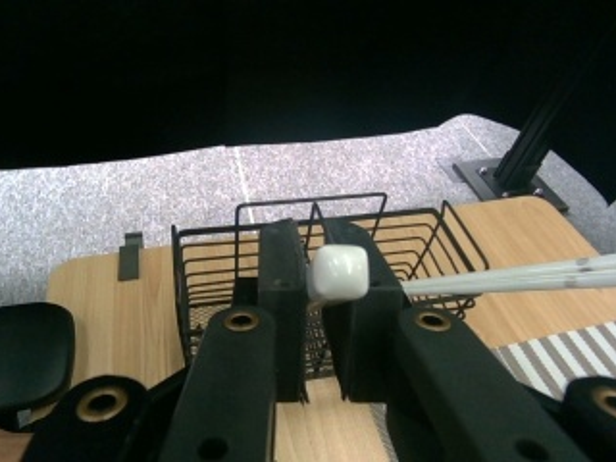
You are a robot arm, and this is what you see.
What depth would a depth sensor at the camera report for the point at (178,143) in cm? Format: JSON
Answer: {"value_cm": 119.2}
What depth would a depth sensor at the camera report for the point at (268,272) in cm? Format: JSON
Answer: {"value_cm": 8.4}
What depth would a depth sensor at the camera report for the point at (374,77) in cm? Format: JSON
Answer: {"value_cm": 124.3}
